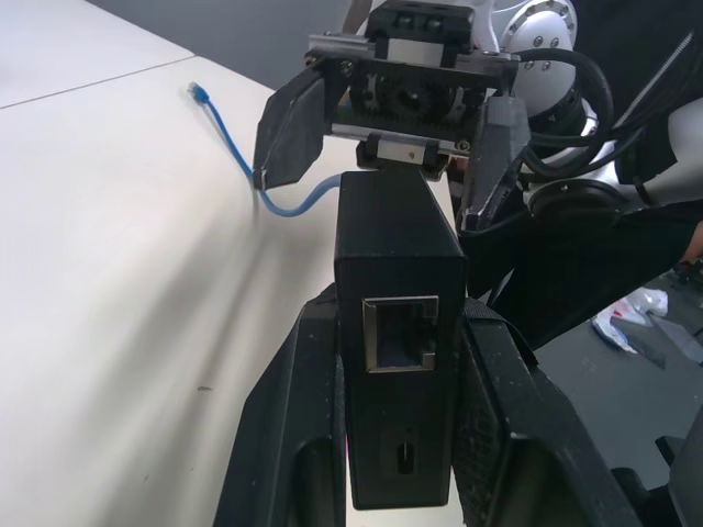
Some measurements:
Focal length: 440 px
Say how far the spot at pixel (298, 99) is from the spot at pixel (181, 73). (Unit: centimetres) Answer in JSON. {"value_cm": 44.3}
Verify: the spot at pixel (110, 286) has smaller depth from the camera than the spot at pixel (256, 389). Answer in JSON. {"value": false}
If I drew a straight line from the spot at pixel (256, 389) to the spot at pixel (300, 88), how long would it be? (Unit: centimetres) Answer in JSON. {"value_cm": 10.5}
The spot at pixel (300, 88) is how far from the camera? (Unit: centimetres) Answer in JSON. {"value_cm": 14.0}
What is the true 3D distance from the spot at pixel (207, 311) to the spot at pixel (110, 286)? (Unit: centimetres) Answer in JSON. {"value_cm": 5.0}
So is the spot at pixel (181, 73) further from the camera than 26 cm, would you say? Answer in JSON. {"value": true}
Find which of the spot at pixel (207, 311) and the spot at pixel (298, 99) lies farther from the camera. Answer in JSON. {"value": "spot at pixel (207, 311)"}
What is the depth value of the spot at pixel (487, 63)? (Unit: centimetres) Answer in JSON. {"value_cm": 15.0}
